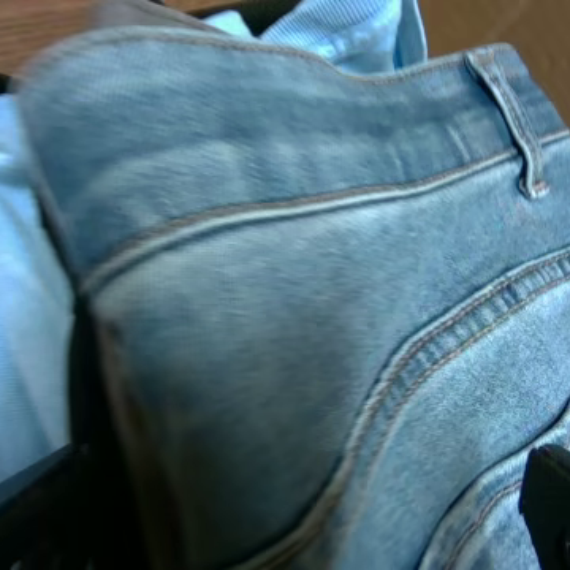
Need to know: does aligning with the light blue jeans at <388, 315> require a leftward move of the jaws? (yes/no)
No.
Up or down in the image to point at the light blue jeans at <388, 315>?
Up.
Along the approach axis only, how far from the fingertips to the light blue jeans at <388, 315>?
0.033 meters.
